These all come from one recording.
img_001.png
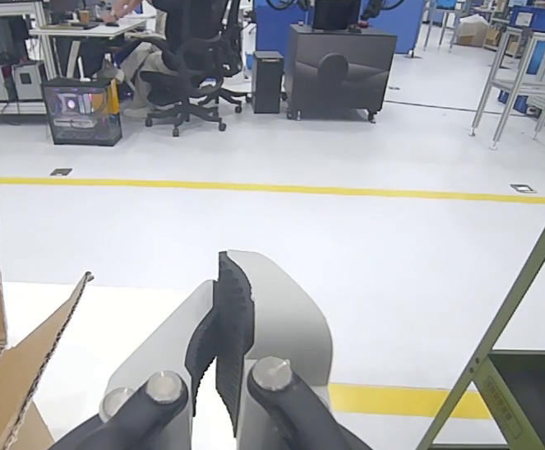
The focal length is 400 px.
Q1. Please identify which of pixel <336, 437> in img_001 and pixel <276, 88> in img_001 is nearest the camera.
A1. pixel <336, 437> in img_001

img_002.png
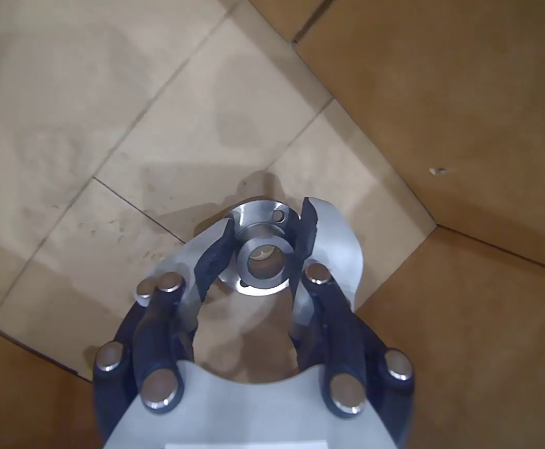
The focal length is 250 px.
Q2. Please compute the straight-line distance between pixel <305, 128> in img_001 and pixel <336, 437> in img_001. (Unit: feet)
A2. 11.3 ft

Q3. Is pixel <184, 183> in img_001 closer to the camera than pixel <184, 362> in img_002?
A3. no

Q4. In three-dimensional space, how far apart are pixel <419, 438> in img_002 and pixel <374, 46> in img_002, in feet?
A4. 0.5 ft

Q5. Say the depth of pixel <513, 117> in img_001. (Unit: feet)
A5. 13.5 ft

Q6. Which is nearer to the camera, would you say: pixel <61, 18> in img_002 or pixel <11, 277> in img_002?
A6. pixel <61, 18> in img_002

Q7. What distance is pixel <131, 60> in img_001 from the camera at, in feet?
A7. 10.1 ft

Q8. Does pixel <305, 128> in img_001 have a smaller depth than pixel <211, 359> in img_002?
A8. no

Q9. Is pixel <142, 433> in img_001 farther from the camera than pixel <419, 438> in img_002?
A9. no

